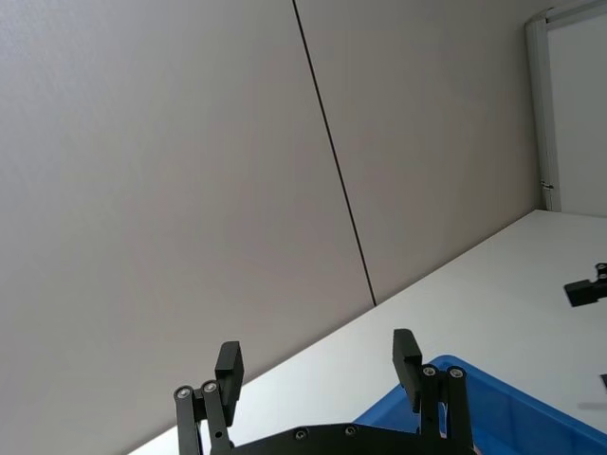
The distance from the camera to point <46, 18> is 372mm.
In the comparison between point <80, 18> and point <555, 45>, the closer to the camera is point <80, 18>.
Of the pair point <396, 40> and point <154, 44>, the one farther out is point <396, 40>.
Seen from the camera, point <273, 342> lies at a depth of 537mm.
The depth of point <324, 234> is 552mm.
